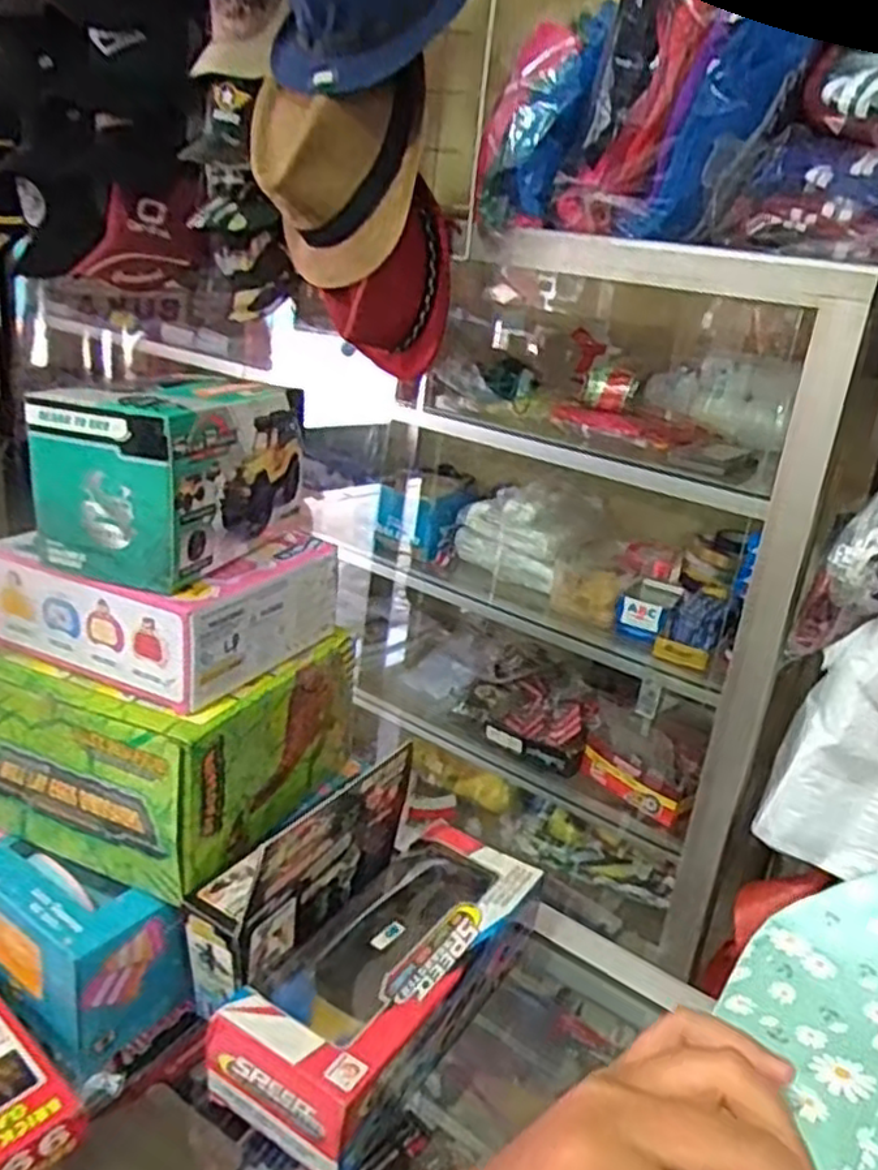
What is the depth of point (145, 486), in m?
0.413
